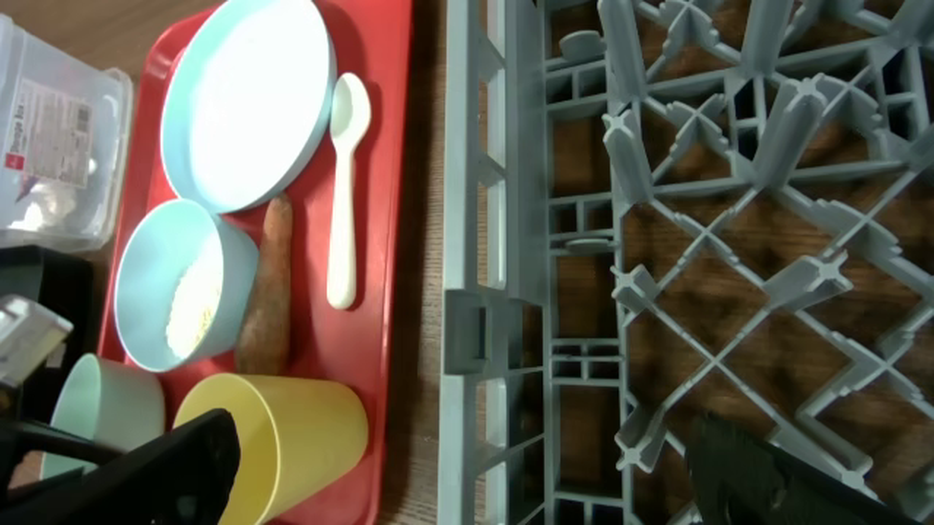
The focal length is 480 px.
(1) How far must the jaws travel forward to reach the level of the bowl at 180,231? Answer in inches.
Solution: About 10 in, forward only.
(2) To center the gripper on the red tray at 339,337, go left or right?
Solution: Pretty sure it's left.
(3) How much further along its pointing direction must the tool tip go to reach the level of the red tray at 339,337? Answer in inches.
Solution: Roughly 7 in.
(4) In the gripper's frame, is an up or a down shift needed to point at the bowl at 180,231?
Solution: Shift down.
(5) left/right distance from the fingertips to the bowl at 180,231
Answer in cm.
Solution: Just about 21 cm left.
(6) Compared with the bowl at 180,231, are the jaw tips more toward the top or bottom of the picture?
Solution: The jaw tips are closer to the bottom edge than the bowl at 180,231.
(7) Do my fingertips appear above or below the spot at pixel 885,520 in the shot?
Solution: In the shot, the fingertips are above the spot at pixel 885,520.
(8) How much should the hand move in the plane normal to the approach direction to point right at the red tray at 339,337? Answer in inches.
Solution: You'd move 3 in left and 4 in down.
